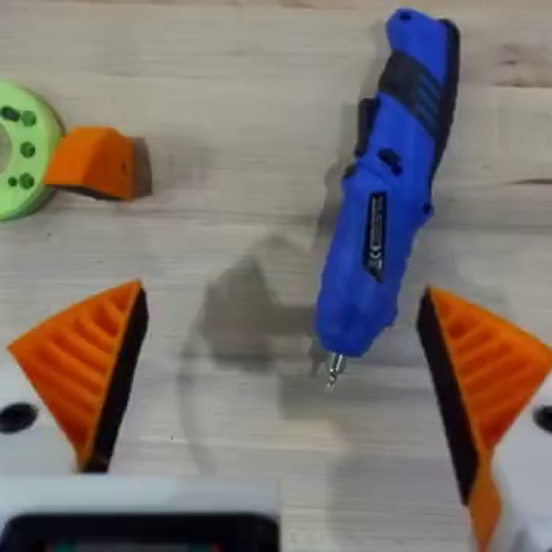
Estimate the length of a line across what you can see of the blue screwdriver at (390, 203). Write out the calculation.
True size ≈ 5.3 cm
Edges: (344, 193), (431, 212)
Size in pixels = √((431 - 344)² + (212 - 193)²) = 89 px
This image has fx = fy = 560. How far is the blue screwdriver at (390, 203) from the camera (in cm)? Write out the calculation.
Depth = focal length × true size / size in pixels = 560 × 5.3 / 89 = 33.3 cm
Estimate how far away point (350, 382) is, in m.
0.361
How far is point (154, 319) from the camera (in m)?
0.365
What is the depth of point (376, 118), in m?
0.323
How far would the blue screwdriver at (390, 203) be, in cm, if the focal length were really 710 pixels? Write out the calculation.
Depth = focal length × true size / size in pixels = 710 × 5.3 / 89 = 42.3 cm
